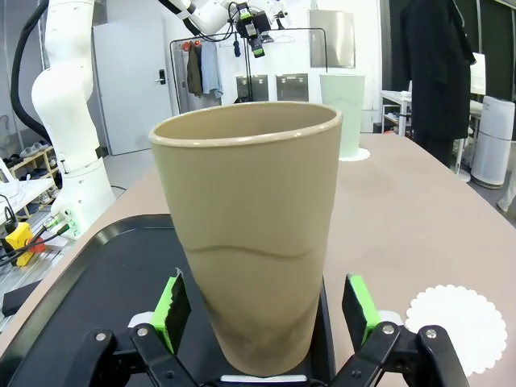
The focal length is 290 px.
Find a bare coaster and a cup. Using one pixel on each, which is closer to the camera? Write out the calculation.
Bare coaster: pixel (457, 326), depth ≈ 18.3 cm
Cup: pixel (251, 243), depth ≈ 10.9 cm
Depths: 10.9 < 18.3
Closer: cup
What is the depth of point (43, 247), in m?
0.542
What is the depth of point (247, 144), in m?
0.089
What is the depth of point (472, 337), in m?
0.169
